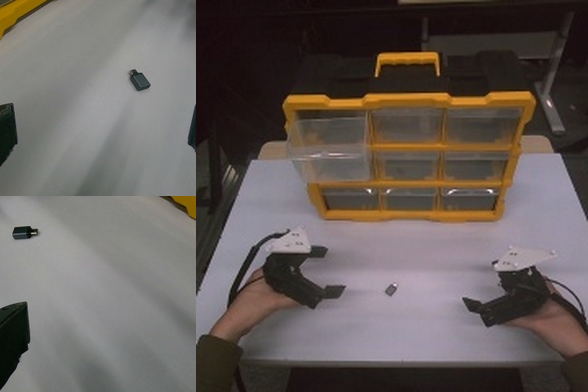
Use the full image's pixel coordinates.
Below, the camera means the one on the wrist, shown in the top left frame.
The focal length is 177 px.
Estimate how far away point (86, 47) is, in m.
0.221
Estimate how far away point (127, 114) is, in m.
0.173
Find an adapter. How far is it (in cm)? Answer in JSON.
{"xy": [139, 80], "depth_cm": 19.0}
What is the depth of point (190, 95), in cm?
19.7
